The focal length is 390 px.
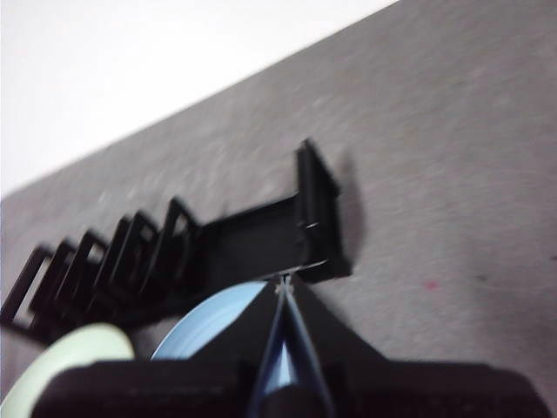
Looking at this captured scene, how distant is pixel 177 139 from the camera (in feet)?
2.334

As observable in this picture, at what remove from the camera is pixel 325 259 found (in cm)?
34.6

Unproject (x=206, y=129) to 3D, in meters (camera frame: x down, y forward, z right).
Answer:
(-0.137, 0.687, -0.138)

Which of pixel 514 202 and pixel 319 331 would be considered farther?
pixel 514 202

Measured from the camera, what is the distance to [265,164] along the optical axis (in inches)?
21.17

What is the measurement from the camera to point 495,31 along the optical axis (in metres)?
0.483

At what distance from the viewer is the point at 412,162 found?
412 millimetres

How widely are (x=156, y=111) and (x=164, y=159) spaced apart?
0.592 feet

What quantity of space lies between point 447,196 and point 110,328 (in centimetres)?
37.8

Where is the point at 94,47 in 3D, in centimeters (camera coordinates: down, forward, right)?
(-29.6, 72.6, -35.2)

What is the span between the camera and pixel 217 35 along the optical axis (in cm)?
70.9

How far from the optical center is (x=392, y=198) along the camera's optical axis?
0.394 m

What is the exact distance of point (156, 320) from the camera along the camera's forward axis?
43.3 centimetres

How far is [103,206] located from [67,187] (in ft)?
0.619

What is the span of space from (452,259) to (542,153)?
0.421ft

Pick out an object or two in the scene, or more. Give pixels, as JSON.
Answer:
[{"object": "blue plate", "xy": [218, 323]}]

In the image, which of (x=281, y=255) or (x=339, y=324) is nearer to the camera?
(x=339, y=324)
